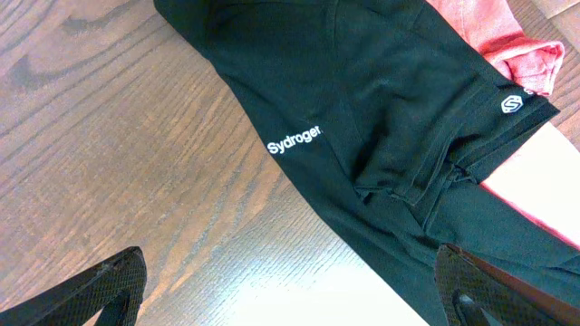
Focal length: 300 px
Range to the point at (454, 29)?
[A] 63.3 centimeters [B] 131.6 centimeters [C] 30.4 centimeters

[C] 30.4 centimeters

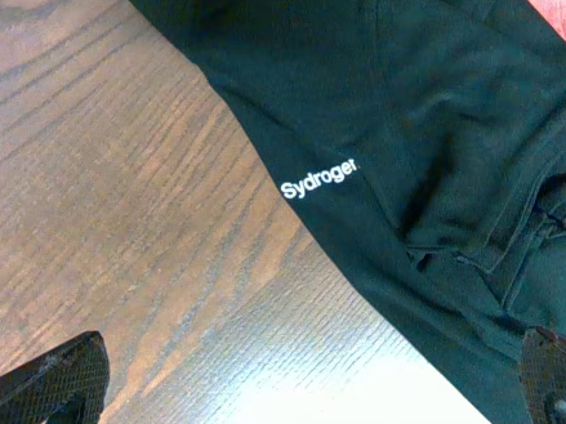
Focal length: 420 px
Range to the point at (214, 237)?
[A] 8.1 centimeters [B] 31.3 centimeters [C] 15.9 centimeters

[B] 31.3 centimeters

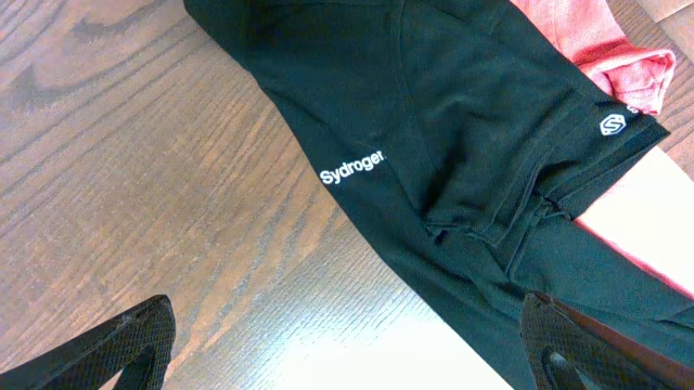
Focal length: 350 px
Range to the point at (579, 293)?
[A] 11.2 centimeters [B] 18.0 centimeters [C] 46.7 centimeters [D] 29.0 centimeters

[D] 29.0 centimeters

